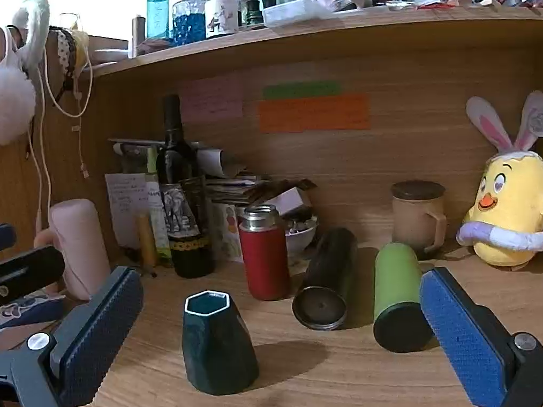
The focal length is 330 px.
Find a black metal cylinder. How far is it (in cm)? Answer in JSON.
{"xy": [319, 304], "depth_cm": 36.7}
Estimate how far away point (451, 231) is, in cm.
55.6
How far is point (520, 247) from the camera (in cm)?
34.7
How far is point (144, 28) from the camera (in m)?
0.473
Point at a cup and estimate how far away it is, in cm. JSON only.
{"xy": [418, 201], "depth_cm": 48.0}
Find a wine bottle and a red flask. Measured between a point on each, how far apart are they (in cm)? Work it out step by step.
Wine bottle: at (180, 179), depth ≈ 49.2 cm
Red flask: at (260, 230), depth ≈ 42.1 cm
Difference across the image ≈ 14.4 cm
Depth difference = 49.2 - 42.1 = 7.1 cm
Distance = sqrt(difference across the image^2 + depth difference^2) = sqrt(14.4^2 + 7.1^2) = 16.1 cm
